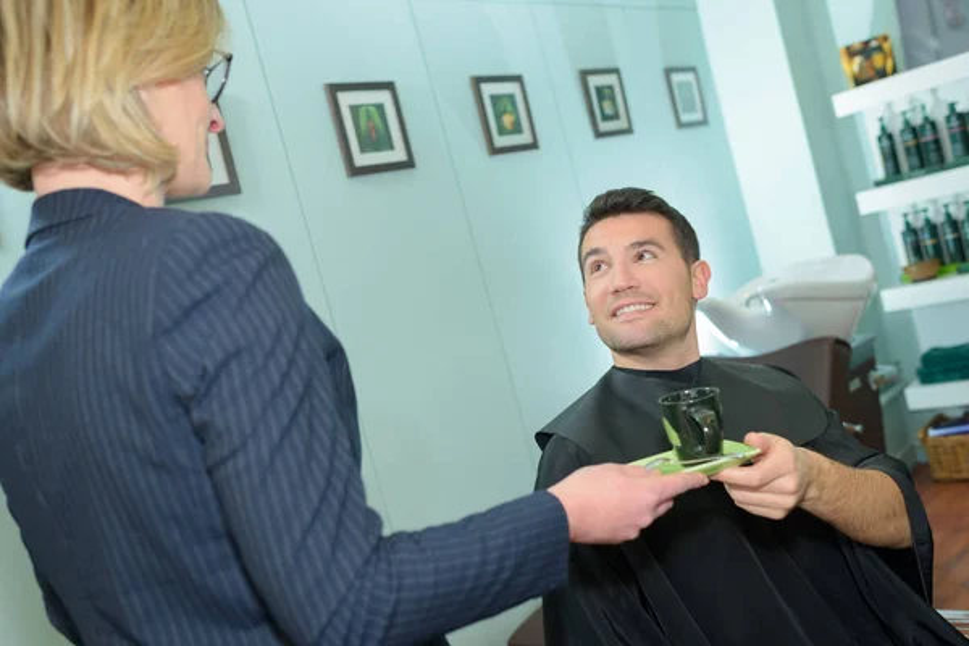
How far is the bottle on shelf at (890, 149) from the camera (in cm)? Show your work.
Opposite edges: (881, 117), (892, 181)
Real span ≈ 29.1 cm
Apparent span = √((892 − 881)² + (181 − 117)²) = 65 px
Focal length ≈ 990 px
Depth = focal length × real span ÷ apparent span = 990 × 29.1 ÷ 65 = 443.2 cm
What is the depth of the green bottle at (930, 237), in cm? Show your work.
Opposite edges: (925, 210), (935, 259)
Real span ≈ 22.4 cm
Apparent span = √((935 − 925)² + (259 − 210)²) = 50 px
Depth = focal length × real span ÷ apparent span = 990 × 22.4 ÷ 50 = 443.5 cm
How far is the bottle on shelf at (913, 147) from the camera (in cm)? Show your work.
Opposite edges: (904, 111), (917, 172)
Real span ≈ 27.4 cm
Apparent span = √((917 − 904)² + (172 − 111)²) = 62 px
Depth = focal length × real span ÷ apparent span = 990 × 27.4 ÷ 62 = 437.5 cm
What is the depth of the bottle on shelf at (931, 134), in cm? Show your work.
Opposite edges: (923, 105), (936, 170)
Real span ≈ 28.5 cm
Apparent span = √((936 − 923)² + (170 − 105)²) = 66 px
Depth = focal length × real span ÷ apparent span = 990 × 28.5 ÷ 66 = 427.5 cm
